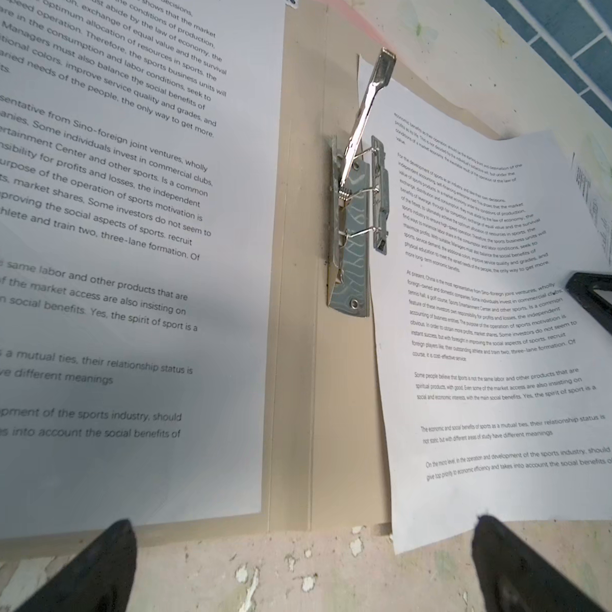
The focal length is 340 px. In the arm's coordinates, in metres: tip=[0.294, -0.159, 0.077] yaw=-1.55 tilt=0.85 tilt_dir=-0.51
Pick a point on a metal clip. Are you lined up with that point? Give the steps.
Metal clip: at (361, 181)
Where the gripper would land if it went straight down: (223, 490)
Error right in the picture ≈ 0.071 m
Error up in the picture ≈ 0.159 m
Picture right, in the arm's axes = (cos(yaw), sin(yaw)) = (cos(-1.55), sin(-1.55)) = (0.021, -1.000)
Picture up, in the arm's axes = (-sin(yaw), cos(yaw)) = (1.000, 0.021)
Move = error right × picture right + error up × picture up = 0.071 × (0.021, -1.000) + 0.159 × (1.000, 0.021) = (0.160, -0.068) m
New position = tip + move = (0.294, -0.159) + (0.160, -0.068) = (0.454, -0.227) m
Length of the move = √(0.160² + (-0.068)²) = 0.174 m
Lined up (within 0.02 m)? 0.174 ≥ 0.02, so no
